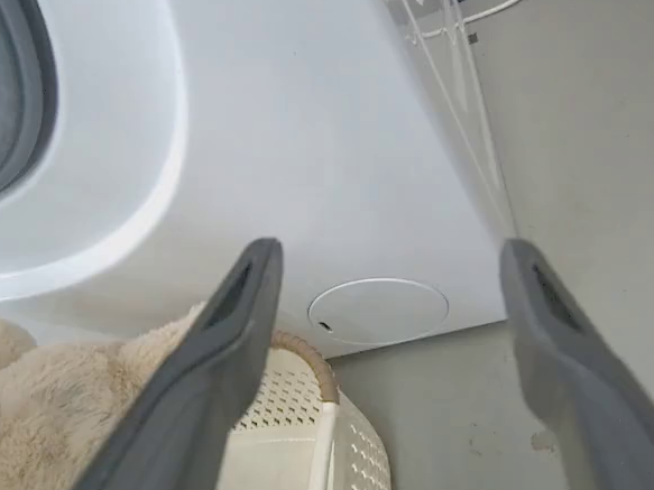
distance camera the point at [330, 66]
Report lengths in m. The depth is 0.255 m.
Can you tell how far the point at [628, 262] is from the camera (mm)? The camera is 461 mm from the point at [628, 262].
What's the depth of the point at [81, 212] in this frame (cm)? About 38.0 cm from the camera.
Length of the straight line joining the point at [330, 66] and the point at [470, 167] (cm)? 12.1 cm
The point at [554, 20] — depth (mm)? It's 667 mm away.
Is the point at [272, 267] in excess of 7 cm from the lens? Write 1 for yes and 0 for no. 1
